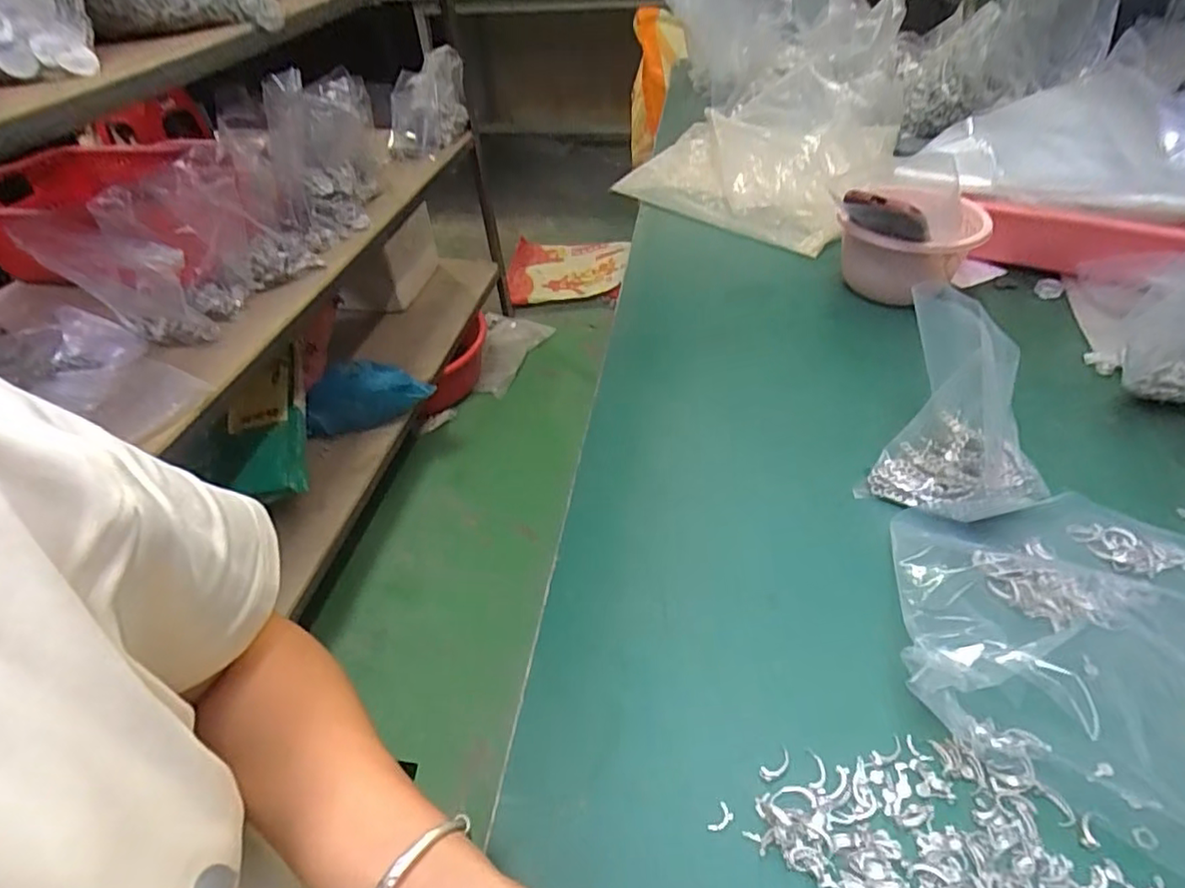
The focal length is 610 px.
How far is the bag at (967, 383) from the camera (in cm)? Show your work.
Edges: (951, 286), (951, 520)
Physical size ≈ 16.9 cm
Apparent size = 520 − 286 = 234 px
Distance = focal length × physical size / apparent size = 610 × 16.9 / 234 = 44.1 cm
